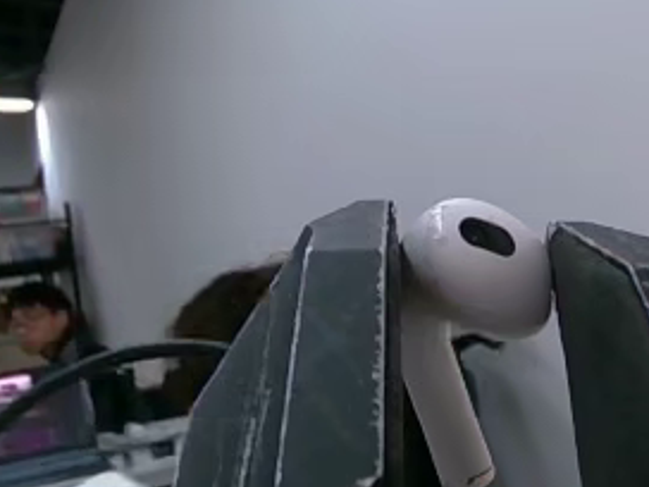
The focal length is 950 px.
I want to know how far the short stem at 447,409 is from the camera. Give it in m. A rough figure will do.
About 0.12 metres.
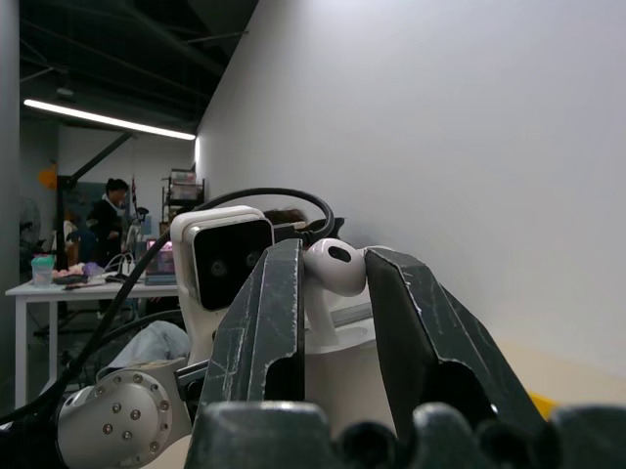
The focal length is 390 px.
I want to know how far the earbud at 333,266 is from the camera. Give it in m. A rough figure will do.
About 0.10 metres.
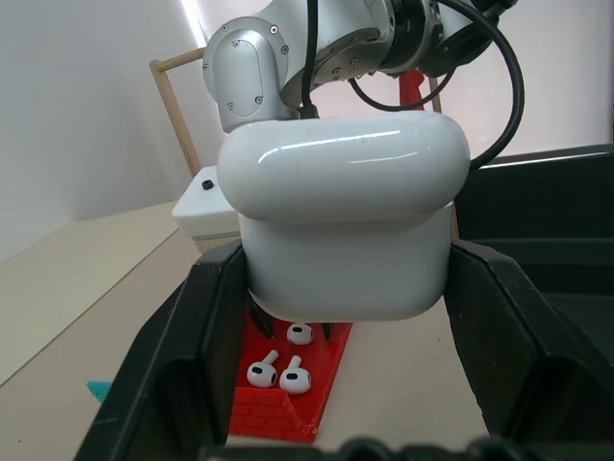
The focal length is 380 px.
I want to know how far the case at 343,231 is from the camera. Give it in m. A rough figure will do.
About 0.09 metres.
